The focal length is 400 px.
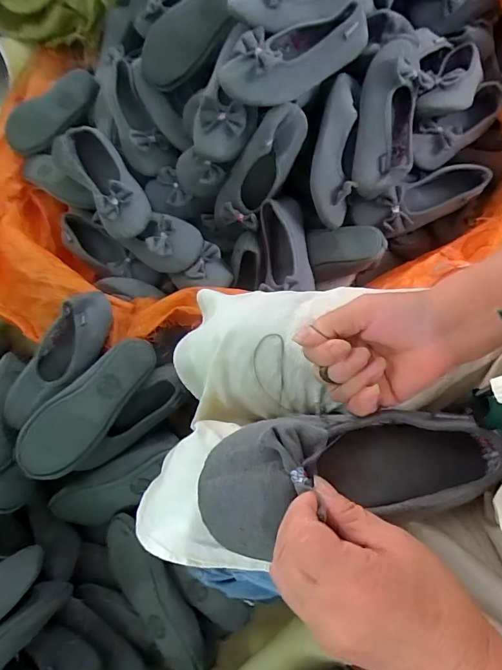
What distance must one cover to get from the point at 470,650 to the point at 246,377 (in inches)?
9.94

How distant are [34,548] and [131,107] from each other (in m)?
0.786

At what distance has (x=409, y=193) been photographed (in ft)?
2.256

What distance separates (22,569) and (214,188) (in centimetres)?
66.5

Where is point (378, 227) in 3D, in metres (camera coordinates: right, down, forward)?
(0.217, -0.183, 0.688)

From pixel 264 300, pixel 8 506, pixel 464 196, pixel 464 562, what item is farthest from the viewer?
pixel 464 196

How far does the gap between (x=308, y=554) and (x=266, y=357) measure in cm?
20.0

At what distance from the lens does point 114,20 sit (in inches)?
40.91

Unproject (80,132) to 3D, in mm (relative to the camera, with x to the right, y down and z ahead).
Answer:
(-315, -375, 751)

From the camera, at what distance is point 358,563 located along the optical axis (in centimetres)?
20.7

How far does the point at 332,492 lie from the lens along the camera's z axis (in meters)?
0.263

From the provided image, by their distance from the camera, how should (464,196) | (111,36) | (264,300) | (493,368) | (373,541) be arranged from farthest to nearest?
1. (111,36)
2. (464,196)
3. (264,300)
4. (493,368)
5. (373,541)

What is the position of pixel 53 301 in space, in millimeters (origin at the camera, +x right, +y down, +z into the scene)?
(-351, -60, 720)

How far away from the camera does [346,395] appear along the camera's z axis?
1.024 ft

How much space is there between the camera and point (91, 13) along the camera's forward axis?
1096 mm

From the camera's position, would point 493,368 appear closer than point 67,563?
Yes

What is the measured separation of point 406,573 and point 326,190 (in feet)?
1.874

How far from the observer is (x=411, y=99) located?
64.9cm

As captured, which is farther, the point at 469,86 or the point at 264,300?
the point at 469,86

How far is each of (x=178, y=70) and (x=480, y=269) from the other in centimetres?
69.1

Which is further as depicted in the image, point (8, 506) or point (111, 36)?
point (111, 36)

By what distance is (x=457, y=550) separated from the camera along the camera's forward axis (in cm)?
30.5

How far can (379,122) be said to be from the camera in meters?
0.632
